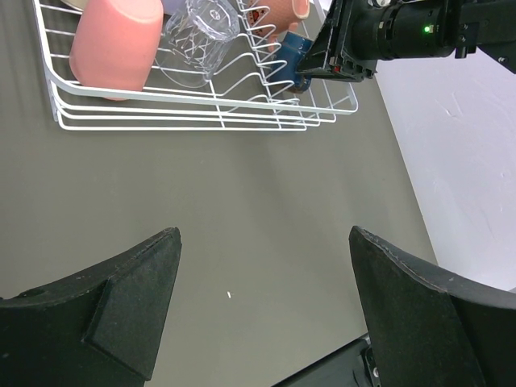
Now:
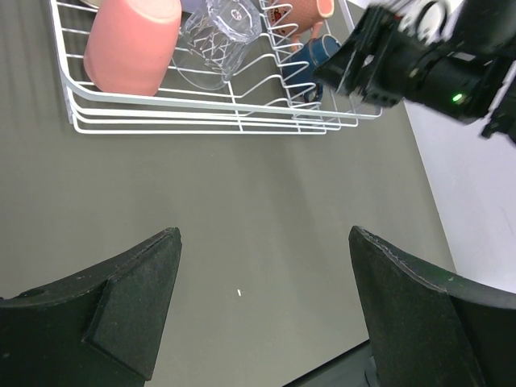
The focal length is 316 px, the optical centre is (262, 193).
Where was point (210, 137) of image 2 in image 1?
[194, 133]
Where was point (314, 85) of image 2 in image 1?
[292, 83]
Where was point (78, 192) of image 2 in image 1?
[66, 186]
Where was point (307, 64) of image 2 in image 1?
[285, 62]
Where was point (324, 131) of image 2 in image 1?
[304, 128]
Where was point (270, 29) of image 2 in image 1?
[249, 30]
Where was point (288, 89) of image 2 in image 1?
[268, 87]
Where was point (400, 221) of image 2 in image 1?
[379, 212]
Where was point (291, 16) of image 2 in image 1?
[268, 17]
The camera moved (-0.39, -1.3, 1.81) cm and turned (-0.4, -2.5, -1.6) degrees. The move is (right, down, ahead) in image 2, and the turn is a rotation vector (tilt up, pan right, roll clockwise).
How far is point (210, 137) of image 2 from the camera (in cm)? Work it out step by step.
Match in image 1: (194, 133)
Lens distortion: small
Without the rotation = (194, 133) rotated by (0.4, 2.5, 1.6) degrees = (210, 130)
Parallax in y = 130 - 137 = -7 px, too small to triangulate
Depth ≈ 40.2 cm
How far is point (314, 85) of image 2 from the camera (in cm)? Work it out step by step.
Match in image 1: (292, 83)
Lens distortion: small
Without the rotation = (292, 83) rotated by (0.4, 2.5, 1.6) degrees = (309, 81)
Parallax in x = 309 - 314 = -5 px, too small to triangulate
Depth ≈ 46.4 cm
